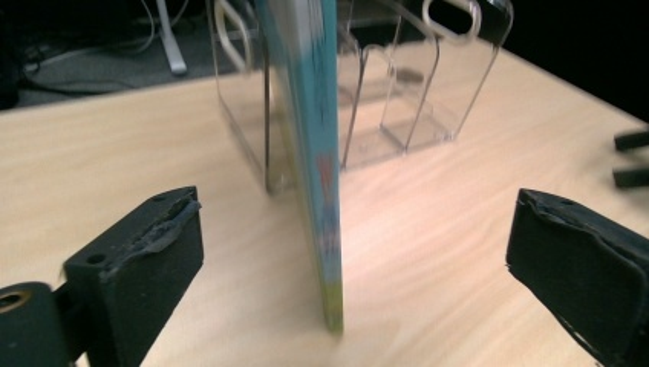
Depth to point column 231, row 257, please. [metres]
It's 0.25 m away.
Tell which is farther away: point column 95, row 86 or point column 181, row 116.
Point column 95, row 86 is further away.
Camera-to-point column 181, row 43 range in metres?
Estimated at 1.80 m.
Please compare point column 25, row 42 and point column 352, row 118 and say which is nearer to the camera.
point column 352, row 118
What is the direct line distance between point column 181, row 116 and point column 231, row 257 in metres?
Best guess: 0.19 m.
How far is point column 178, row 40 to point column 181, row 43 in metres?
approx 0.04 m
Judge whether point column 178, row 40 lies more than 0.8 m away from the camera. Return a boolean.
True
